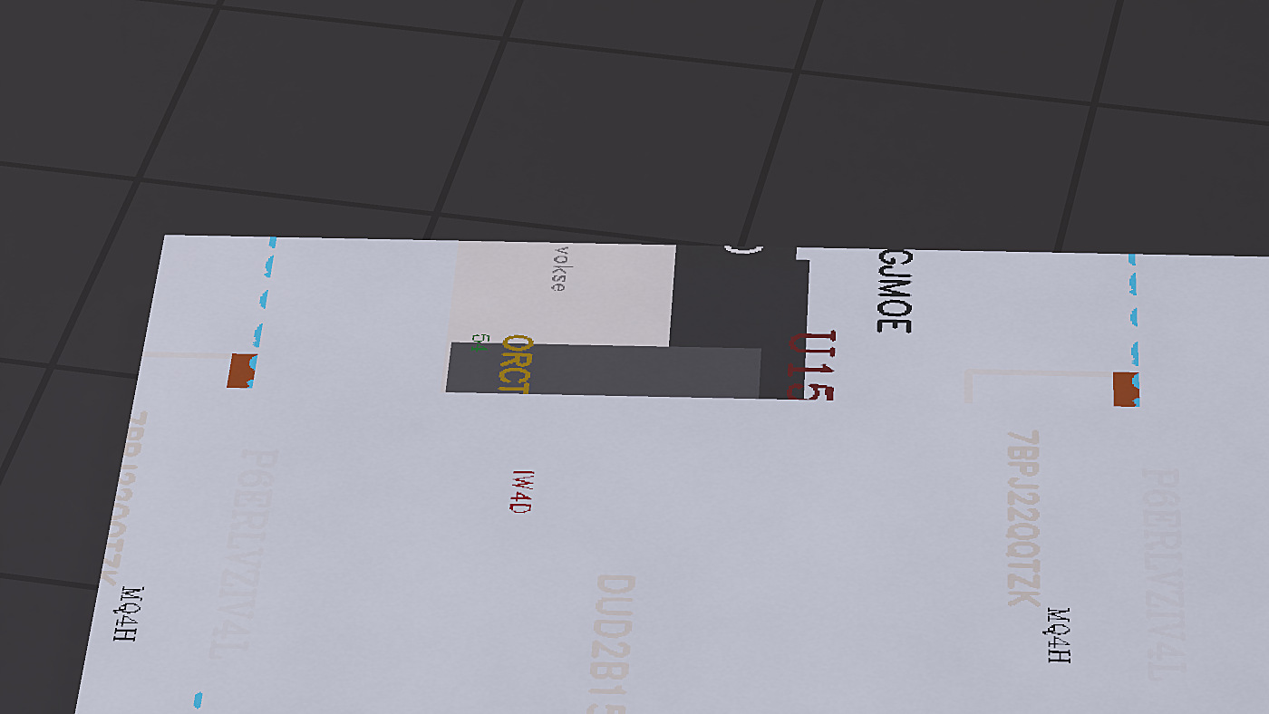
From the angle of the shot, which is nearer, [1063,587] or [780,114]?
[1063,587]

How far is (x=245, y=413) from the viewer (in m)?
0.912

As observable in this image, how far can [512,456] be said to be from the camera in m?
0.903

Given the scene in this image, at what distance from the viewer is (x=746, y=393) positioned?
36.00 inches

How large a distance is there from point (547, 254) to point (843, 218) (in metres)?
0.058

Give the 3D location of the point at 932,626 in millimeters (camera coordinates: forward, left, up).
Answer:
(870, -45, -41)

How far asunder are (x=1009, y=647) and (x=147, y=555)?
0.133m

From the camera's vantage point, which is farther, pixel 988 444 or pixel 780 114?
pixel 780 114

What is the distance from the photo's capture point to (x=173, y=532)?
0.889m

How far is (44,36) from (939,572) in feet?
0.730

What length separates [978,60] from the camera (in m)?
1.008

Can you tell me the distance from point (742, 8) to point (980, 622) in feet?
0.607

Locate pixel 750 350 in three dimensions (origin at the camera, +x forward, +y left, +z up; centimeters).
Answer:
(92.3, -1.8, 0.1)

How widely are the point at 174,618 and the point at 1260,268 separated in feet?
0.627

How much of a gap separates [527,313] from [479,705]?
95 millimetres

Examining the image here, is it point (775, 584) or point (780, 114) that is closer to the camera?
point (775, 584)

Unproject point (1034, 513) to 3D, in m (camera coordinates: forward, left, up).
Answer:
(0.890, -0.062, -0.024)

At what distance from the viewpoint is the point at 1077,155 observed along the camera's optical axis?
0.986 meters

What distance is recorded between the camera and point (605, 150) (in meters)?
0.988

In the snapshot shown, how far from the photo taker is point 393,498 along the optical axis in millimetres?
895

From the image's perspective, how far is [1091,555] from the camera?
2.895ft
